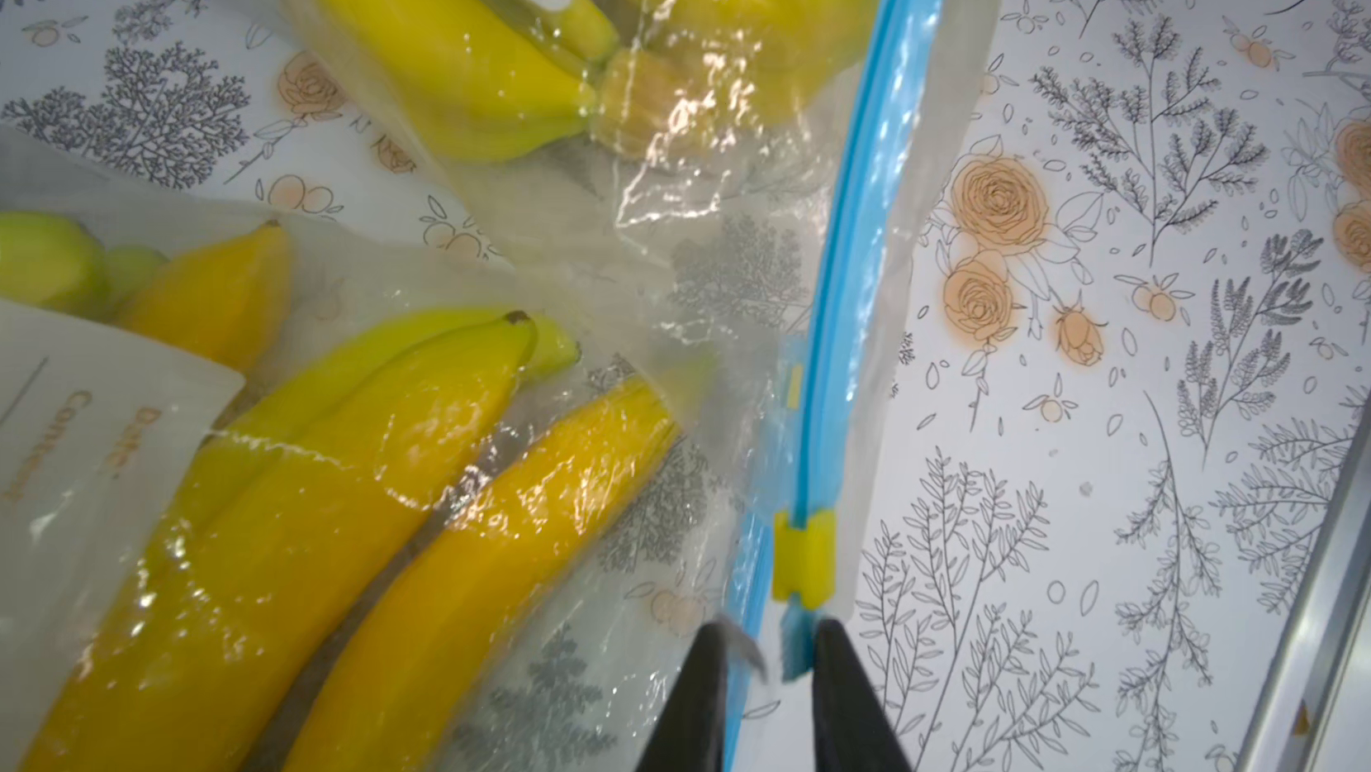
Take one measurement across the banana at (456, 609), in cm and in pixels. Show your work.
Actual size ≈ 2.9 cm
Opposite edges: (404, 572), (505, 645)
Size in pixels = √((505 - 404)² + (645 - 572)²) = 125 px
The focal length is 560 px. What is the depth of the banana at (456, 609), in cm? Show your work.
Depth = focal length × actual size / size in pixels = 560 × 2.9 / 125 = 13.0 cm
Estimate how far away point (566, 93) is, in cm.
15.5
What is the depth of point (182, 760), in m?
0.097
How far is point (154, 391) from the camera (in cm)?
10.2
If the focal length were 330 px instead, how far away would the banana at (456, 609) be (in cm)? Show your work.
Depth = focal length × actual size / size in pixels = 330 × 2.9 / 125 = 7.7 cm
